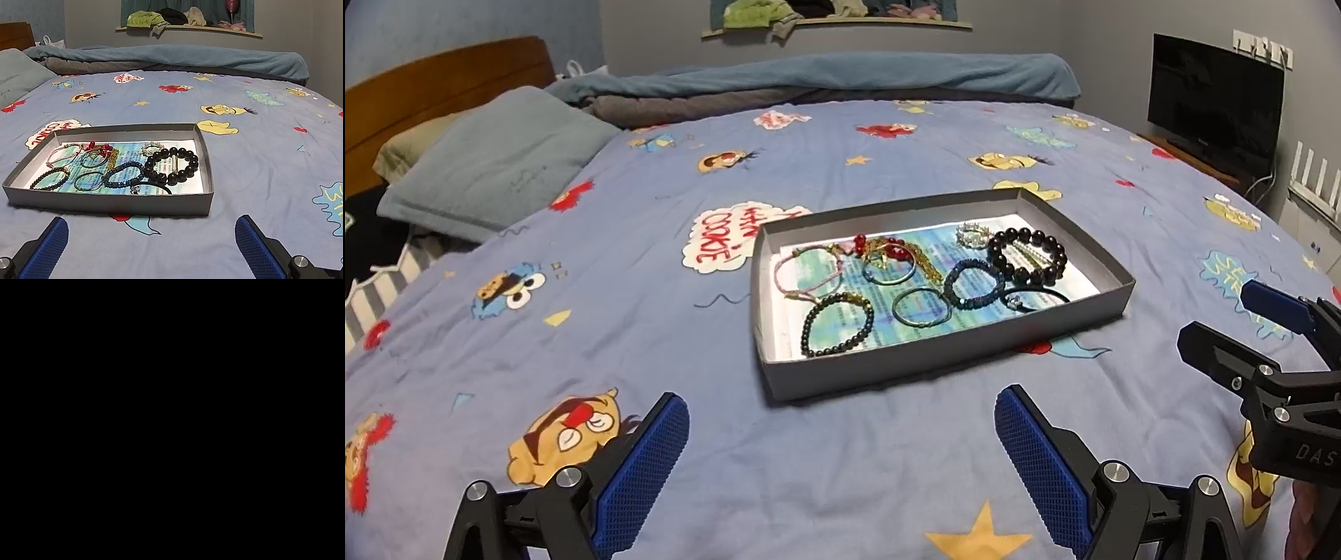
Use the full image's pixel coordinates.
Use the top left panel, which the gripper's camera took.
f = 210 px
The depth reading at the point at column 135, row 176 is 305 millimetres.
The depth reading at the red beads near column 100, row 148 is 370 millimetres.
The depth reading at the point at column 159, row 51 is 1143 millimetres.
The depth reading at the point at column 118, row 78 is 940 millimetres.
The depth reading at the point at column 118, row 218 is 227 millimetres.
